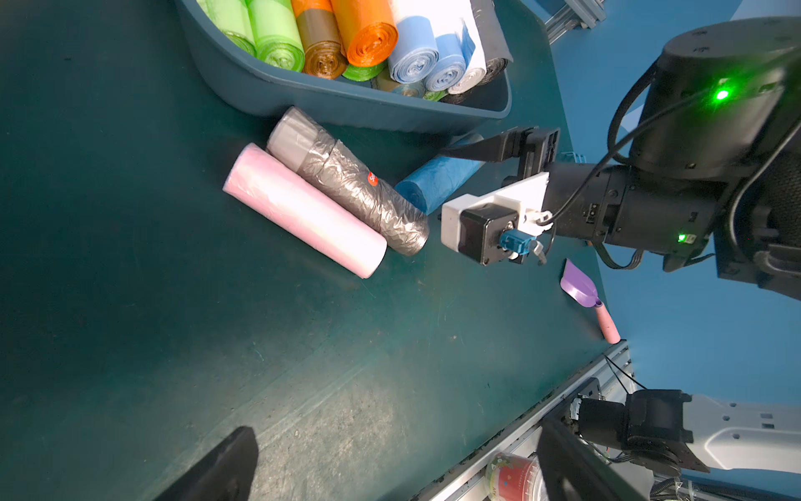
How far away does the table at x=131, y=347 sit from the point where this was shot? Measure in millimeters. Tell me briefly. The depth of the table at x=131, y=347 is 171 mm.
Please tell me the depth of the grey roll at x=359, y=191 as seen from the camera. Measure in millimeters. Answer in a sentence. The distance between the camera and the grey roll at x=359, y=191 comes out to 234 mm.
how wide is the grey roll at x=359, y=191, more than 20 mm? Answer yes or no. Yes.
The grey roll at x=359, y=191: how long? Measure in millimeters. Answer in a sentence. The longest visible dimension of the grey roll at x=359, y=191 is 152 mm.
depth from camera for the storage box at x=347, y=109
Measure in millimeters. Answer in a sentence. From the viewpoint of this photo, the storage box at x=347, y=109 is 236 mm away.
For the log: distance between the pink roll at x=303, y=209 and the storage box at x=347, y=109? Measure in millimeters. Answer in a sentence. As the crow flies, the pink roll at x=303, y=209 to the storage box at x=347, y=109 is 94 mm.
